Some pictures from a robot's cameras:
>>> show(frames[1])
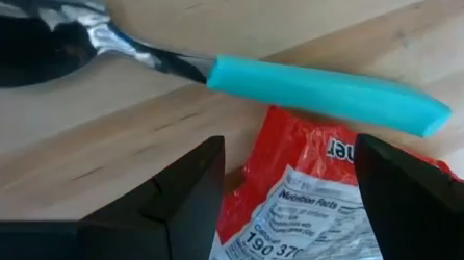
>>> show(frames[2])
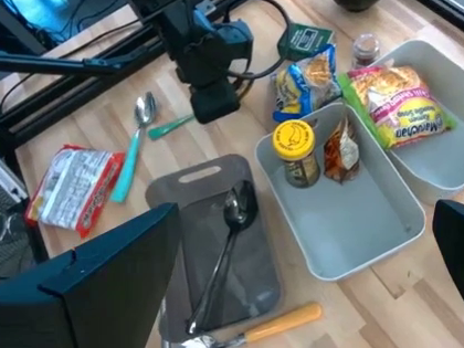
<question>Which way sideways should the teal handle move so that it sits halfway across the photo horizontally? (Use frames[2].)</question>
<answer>right</answer>
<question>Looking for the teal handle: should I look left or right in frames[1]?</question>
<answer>right</answer>
